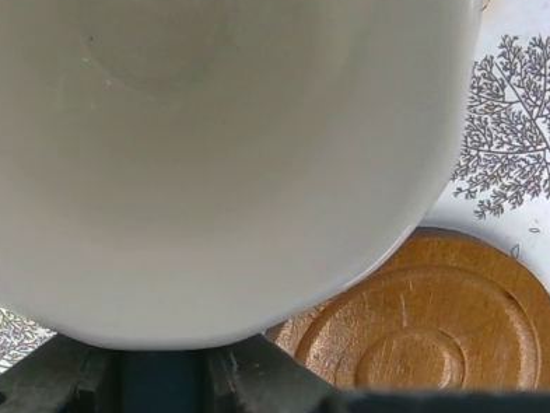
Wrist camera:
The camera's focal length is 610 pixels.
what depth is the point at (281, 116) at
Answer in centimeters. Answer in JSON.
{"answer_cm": 10.4}
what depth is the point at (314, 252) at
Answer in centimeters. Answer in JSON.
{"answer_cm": 9.6}
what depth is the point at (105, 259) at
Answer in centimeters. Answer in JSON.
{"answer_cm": 9.3}
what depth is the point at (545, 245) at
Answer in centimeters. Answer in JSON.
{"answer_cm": 23.6}
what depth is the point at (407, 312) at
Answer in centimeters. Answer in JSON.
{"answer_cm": 22.5}
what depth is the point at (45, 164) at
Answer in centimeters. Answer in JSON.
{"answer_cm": 9.5}
